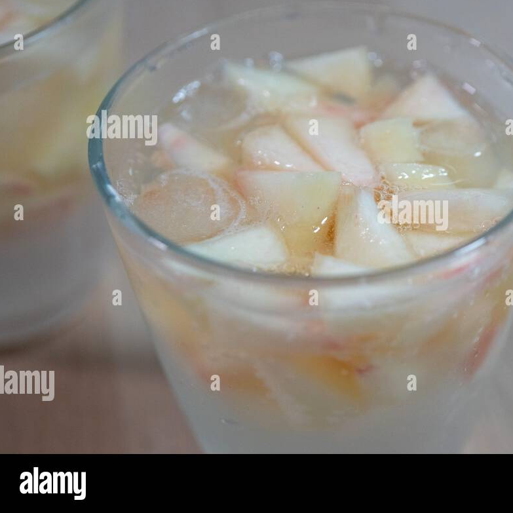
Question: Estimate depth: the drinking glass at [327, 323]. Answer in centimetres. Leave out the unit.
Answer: 22.6

